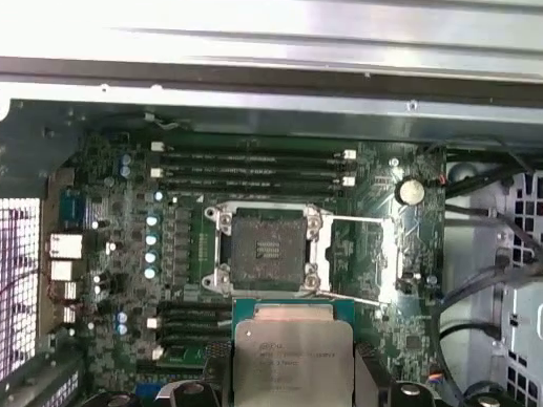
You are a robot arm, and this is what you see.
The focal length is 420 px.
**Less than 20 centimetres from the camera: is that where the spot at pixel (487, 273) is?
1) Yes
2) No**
2)

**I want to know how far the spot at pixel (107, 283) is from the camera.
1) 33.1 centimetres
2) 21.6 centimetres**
1)

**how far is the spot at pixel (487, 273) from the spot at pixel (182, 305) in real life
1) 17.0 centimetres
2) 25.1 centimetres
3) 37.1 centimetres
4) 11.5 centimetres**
2)

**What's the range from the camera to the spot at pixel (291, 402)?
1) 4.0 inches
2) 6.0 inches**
2)

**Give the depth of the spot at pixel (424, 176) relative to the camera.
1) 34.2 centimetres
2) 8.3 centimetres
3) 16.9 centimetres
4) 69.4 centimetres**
1)

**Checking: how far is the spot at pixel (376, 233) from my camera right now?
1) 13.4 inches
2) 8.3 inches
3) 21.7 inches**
1)

